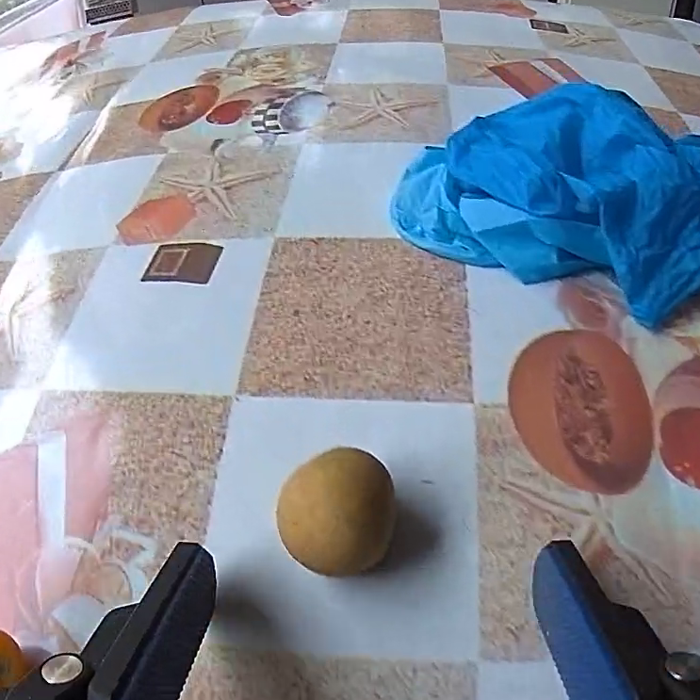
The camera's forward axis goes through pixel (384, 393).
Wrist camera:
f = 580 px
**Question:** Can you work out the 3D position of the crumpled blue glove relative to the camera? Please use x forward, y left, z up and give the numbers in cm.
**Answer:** (15.0, -6.1, 5.8)

